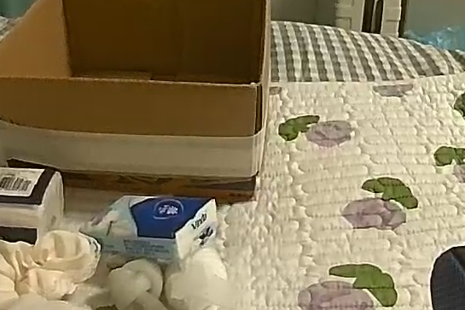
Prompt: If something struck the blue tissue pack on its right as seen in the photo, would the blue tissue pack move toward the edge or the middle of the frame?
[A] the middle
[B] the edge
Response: [B] the edge

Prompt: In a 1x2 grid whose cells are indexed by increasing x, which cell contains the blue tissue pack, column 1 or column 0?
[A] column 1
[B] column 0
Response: [B] column 0

